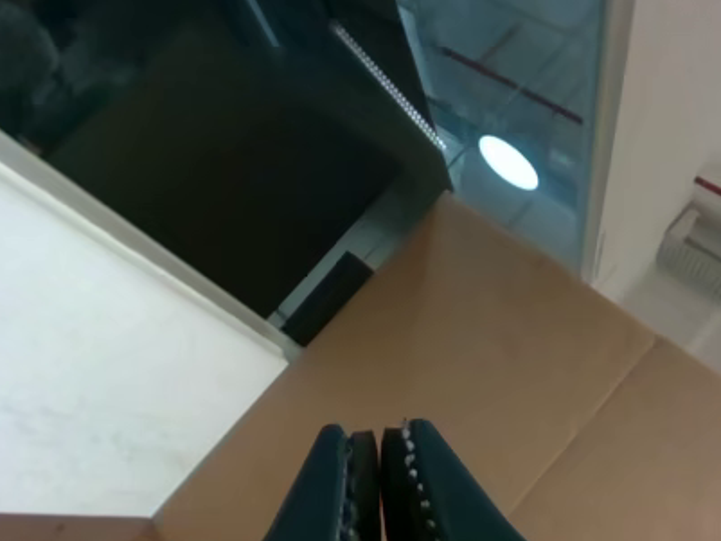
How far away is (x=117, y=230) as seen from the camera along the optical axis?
63.9 centimetres

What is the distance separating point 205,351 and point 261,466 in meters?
0.22

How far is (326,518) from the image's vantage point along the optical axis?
0.07m

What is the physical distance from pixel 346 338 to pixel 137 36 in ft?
1.91

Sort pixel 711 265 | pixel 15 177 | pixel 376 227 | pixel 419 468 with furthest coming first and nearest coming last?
1. pixel 711 265
2. pixel 376 227
3. pixel 15 177
4. pixel 419 468

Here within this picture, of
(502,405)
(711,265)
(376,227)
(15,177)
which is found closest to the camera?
(15,177)

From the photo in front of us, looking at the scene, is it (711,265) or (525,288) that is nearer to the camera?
(525,288)

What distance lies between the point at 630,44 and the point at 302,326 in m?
0.66

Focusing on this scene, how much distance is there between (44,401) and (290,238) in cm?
79.3

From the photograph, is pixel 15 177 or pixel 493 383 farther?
pixel 493 383

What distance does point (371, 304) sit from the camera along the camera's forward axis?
3.301 ft

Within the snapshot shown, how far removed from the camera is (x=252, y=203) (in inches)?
50.24

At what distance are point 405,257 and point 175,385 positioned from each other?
43.4 centimetres

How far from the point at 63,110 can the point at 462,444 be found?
768 millimetres

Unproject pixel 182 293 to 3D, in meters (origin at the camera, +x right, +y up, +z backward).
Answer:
(-0.234, -0.031, -0.759)

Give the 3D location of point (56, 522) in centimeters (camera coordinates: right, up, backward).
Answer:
(-45.9, -38.0, -86.6)

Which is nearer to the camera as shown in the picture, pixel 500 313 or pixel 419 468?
pixel 419 468

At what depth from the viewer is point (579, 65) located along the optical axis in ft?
4.86

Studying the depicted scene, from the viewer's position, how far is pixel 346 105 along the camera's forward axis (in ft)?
4.41

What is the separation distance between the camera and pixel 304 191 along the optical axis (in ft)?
4.61

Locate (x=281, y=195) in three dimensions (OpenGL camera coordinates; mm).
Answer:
(-184, 174, -1342)

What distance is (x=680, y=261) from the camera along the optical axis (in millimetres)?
2499

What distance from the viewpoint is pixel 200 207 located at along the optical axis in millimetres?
1165
